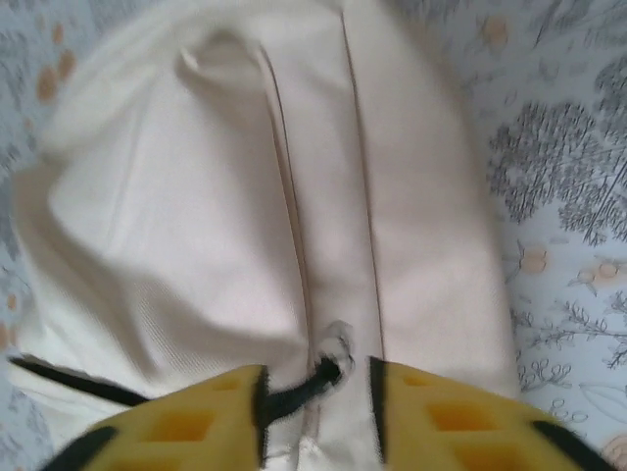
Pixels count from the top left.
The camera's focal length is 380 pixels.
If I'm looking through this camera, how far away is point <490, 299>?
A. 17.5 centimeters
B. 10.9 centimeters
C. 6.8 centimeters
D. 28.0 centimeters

A.

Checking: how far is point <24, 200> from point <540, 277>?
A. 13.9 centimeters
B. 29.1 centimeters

B.

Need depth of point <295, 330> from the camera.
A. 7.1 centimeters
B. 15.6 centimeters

B.

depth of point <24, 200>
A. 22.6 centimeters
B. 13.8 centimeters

A.

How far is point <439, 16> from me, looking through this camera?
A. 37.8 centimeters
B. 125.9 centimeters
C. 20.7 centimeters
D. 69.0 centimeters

C.

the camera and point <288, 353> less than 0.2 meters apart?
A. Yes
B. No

A.

